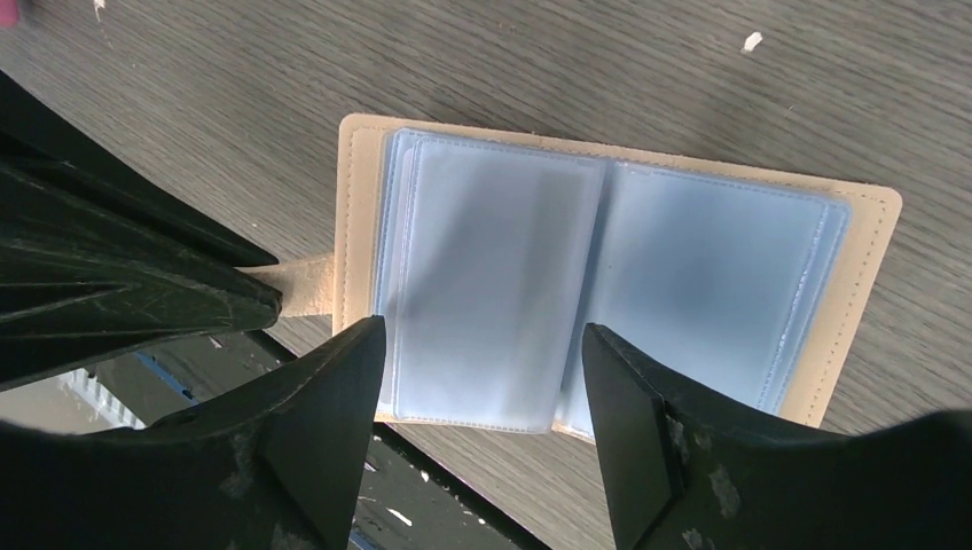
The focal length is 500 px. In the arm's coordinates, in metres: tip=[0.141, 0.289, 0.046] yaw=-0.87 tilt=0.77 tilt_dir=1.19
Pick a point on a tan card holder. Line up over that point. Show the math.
Tan card holder: pixel (865, 235)
Spot straight below the gripper: (490, 325)
Gap right in the picture: about 0.100 m
Gap up in the picture: about 0.032 m
Picture right, in the arm's axes = (cos(yaw), sin(yaw)) = (cos(-0.87), sin(-0.87)) = (0.645, -0.764)
Picture up, in the arm's axes = (-sin(yaw), cos(yaw)) = (0.764, 0.645)
Move = gap right * picture right + gap up * picture up = 0.100 * (0.645, -0.764) + 0.032 * (0.764, 0.645) = (0.089, -0.056) m
Goal = tip + move = (0.141, 0.289) + (0.089, -0.056) = (0.230, 0.233) m
Distance to move = sqrt(0.089^2 + (-0.056)^2) = 0.105 m
Lined up before the move (within 0.02 m)? 0.105 >= 0.02, so no
